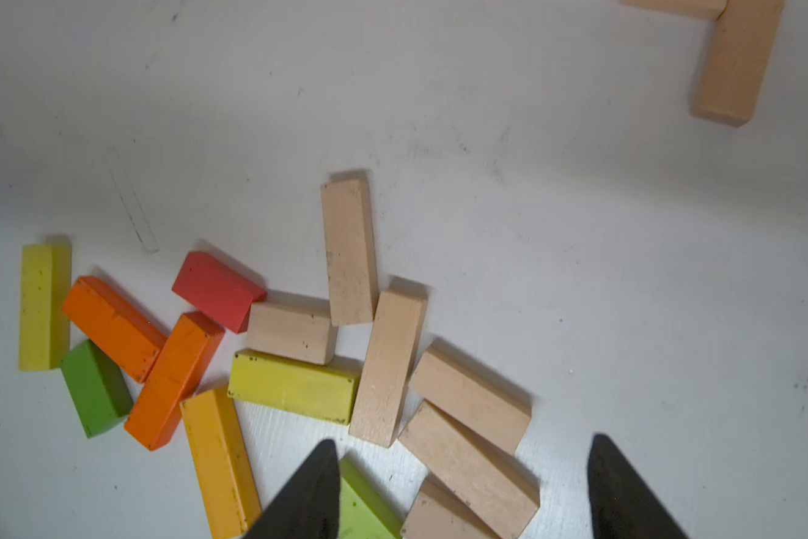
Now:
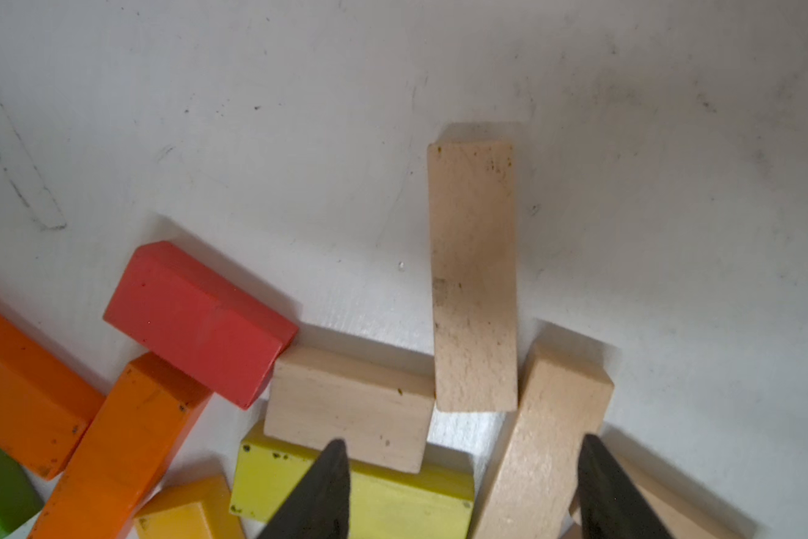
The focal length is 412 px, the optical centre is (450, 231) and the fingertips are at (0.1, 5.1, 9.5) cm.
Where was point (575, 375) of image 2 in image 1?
[401, 298]
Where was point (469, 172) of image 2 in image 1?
[340, 196]
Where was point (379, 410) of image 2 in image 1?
[302, 327]
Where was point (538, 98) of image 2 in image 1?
[380, 157]
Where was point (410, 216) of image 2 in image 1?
[317, 223]
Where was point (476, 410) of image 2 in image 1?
[351, 323]
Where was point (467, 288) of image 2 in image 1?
[343, 255]
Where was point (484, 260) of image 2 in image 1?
[350, 240]
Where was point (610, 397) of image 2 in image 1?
[425, 312]
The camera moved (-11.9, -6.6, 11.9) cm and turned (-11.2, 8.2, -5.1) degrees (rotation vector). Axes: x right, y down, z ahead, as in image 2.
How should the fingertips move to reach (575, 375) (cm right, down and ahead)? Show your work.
In image 1: (401, 298)
Lens distortion: small
Corrected for the turn = (401, 298) rotated by (11.2, -8.2, 5.1) degrees = (338, 210)
Parallax in x = 338 - 575 = -237 px
Pixels from centre = 338 - 450 = -112 px
Depth = (focal length · move right - pixels from centre · move ahead) / parallax = (412 · (-11.9) - (-112) · 11.9) / (-237) = (-4902.8 - (-1332.8)) / (-237) = -3570 / (-237) = 15.1 cm
Right of the camera ≈ 4.6 cm
Down from the camera ≈ 4.9 cm
Offset = (right, down, depth) - fingertips = (4.6, 4.9, 15.1) - (0.1, 5.1, 9.5) = (4.5, -0.2, 5.6) cm
Would the fingertips close on that exact spot? no
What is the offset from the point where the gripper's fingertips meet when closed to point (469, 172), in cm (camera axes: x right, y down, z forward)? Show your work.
In image 1: (340, 196)
Lens distortion: small
Corrected for the turn = (340, 196) rotated by (11.2, -8.2, 5.1) degrees = (276, 95)
Parallax in x = 276 - 469 = -193 px
Pixels from centre = 276 - 450 = -174 px
Depth = (focal length · move right - pixels from centre · move ahead) / parallax = (412 · (-11.9) - (-174) · 11.9) / (-193) = (-4902.8 - (-2070.6)) / (-193) = -2832.2 / (-193) = 14.7 cm
Right of the camera = (x - centre x) · depth / focal length = (469 - 450) · 14.7 / 412 = 0.7 cm
Down from the camera = (y - centre y) · depth / focal length = (172 - 231) · 14.7 / 412 = -2.1 cm
Offset = (right, down, depth) - fingertips = (0.7, -2.1, 14.7) - (0.1, 5.1, 9.5) = (0.6, -7.2, 5.2) cm
Would the fingertips close on that exact spot? no
